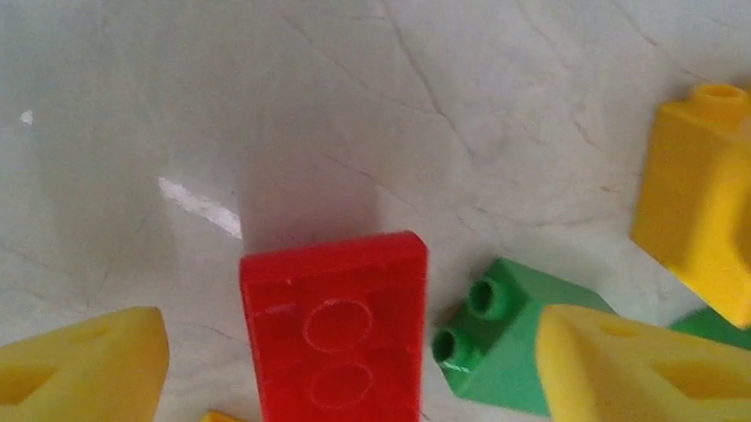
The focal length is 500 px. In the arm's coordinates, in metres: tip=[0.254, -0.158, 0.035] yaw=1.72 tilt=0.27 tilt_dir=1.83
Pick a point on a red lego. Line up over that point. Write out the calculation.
Red lego: at (335, 352)
Spot straight below the gripper: (350, 332)
Offset right in the picture: about -0.003 m
Offset up in the picture: about -0.003 m
Picture right, in the arm's axes = (cos(yaw), sin(yaw)) = (cos(1.72), sin(1.72)) = (-0.149, 0.989)
Picture up, in the arm's axes = (-sin(yaw), cos(yaw)) = (-0.989, -0.149)
Move = offset right * picture right + offset up * picture up = -0.003 * (-0.149, 0.989) + (-0.003) * (-0.989, -0.149) = (0.003, -0.003) m
New position = tip + move = (0.254, -0.158) + (0.003, -0.003) = (0.257, -0.161) m
Length of the move = sqrt(0.003^2 + (-0.003)^2) = 0.004 m
Already lined up (within 0.02 m)? 0.004 < 0.02, so yes
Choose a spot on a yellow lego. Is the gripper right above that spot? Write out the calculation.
Yellow lego: at (704, 206)
Spot straight below the gripper: (350, 332)
Offset right in the picture: about 0.077 m
Offset up in the picture: about 0.015 m
Picture right, in the arm's axes = (cos(yaw), sin(yaw)) = (cos(1.72), sin(1.72)) = (-0.149, 0.989)
Picture up, in the arm's axes = (-sin(yaw), cos(yaw)) = (-0.989, -0.149)
Move = offset right * picture right + offset up * picture up = 0.077 * (-0.149, 0.989) + 0.015 * (-0.989, -0.149) = (-0.026, 0.074) m
New position = tip + move = (0.254, -0.158) + (-0.026, 0.074) = (0.228, -0.084) m
Length of the move = sqrt((-0.026)^2 + 0.074^2) = 0.078 m
Lined up (within 0.02 m)? 0.078 >= 0.02, so no
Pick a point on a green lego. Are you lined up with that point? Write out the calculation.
Green lego: at (513, 340)
Spot straight below the gripper: (350, 332)
Offset right in the picture: about 0.039 m
Offset up in the picture: about -0.017 m
Picture right, in the arm's axes = (cos(yaw), sin(yaw)) = (cos(1.72), sin(1.72)) = (-0.149, 0.989)
Picture up, in the arm's axes = (-sin(yaw), cos(yaw)) = (-0.989, -0.149)
Move = offset right * picture right + offset up * picture up = 0.039 * (-0.149, 0.989) + (-0.017) * (-0.989, -0.149) = (0.011, 0.041) m
New position = tip + move = (0.254, -0.158) + (0.011, 0.041) = (0.265, -0.117) m
Length of the move = sqrt(0.011^2 + 0.041^2) = 0.042 m
Lined up (within 0.02 m)? 0.042 >= 0.02, so no
